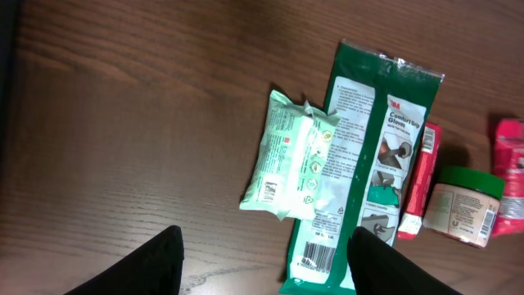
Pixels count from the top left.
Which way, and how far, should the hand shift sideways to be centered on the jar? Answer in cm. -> In the left-right direction, the jar is displaced from the claw by 23.3 centimetres right.
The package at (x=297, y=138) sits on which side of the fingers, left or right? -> Relative to the end effector, the package at (x=297, y=138) falls on the right.
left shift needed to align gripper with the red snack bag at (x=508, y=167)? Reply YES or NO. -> NO.
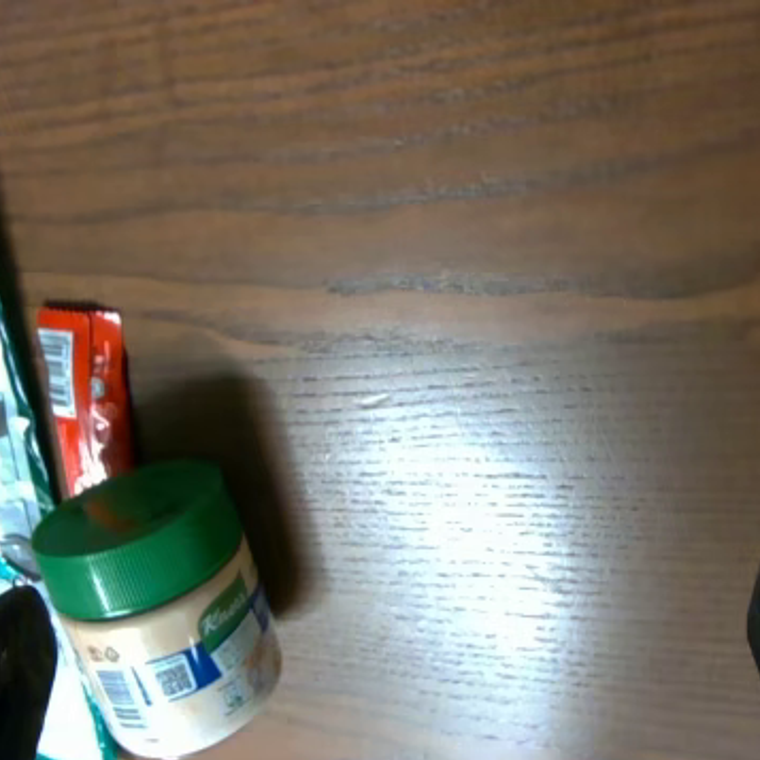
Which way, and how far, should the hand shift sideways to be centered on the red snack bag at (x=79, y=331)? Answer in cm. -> In the left-right direction, the red snack bag is displaced from the claw by 11.2 centimetres left.
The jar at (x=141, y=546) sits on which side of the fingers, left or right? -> Relative to the end effector, the jar falls on the left.
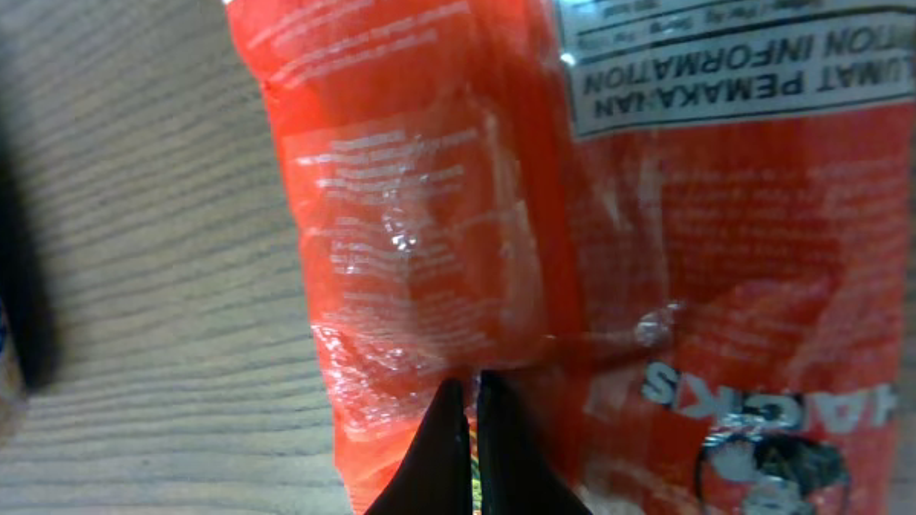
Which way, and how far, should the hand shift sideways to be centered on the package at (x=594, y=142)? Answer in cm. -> In the left-right direction, the package at (x=594, y=142) is displaced from the claw by 2.3 centimetres right.
